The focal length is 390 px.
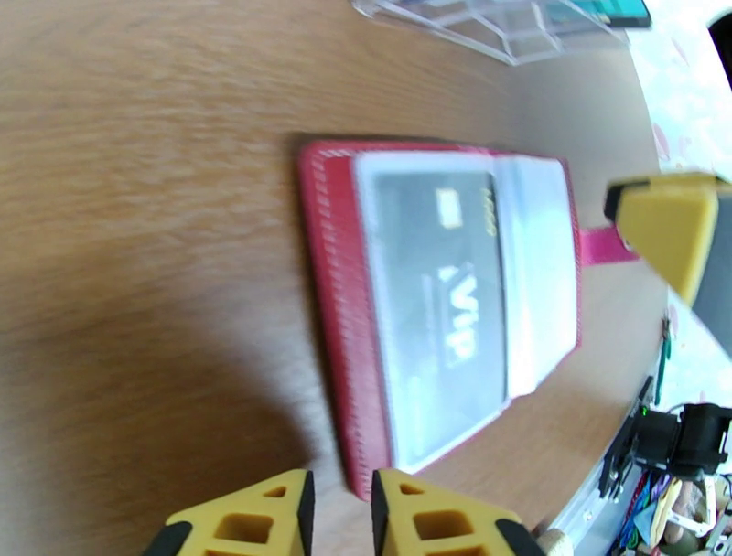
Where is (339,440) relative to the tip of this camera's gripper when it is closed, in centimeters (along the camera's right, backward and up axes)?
(-0.5, -1.3, 0.5)

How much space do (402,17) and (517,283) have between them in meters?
0.103

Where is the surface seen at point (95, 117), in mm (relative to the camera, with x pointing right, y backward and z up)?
(-54, -62, 36)

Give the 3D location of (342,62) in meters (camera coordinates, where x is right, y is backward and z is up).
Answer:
(-0.002, -0.095, 0.064)

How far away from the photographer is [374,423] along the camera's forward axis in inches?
3.93

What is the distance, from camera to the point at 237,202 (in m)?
0.083

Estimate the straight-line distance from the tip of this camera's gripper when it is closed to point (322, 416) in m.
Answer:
0.020

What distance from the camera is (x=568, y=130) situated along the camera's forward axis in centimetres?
17.9

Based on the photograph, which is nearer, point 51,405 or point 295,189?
point 51,405

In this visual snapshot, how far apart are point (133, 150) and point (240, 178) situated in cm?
2.6

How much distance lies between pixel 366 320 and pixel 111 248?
0.062 m

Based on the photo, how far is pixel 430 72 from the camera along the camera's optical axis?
115 millimetres

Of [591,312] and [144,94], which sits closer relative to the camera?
[144,94]

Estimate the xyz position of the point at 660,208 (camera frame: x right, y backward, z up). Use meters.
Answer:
(0.097, -0.087, 0.025)

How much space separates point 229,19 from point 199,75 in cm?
1.9

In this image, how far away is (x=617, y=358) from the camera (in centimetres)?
25.1

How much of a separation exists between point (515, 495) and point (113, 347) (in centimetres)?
19.6

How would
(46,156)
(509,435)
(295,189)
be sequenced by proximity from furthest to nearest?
(509,435) → (295,189) → (46,156)

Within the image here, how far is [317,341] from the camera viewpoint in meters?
0.097

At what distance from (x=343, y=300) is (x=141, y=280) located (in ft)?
0.155

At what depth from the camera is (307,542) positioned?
0.076 meters

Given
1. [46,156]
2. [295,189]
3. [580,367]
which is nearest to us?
[46,156]

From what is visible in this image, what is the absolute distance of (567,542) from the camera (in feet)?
0.611

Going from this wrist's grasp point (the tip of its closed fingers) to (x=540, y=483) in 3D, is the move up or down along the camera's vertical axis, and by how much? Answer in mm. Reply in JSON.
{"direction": "down", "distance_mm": 68}

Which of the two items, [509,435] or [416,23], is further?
[509,435]

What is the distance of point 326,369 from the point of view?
0.325 feet

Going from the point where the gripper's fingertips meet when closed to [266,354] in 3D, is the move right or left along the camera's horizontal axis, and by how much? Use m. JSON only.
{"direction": "left", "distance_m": 0.022}
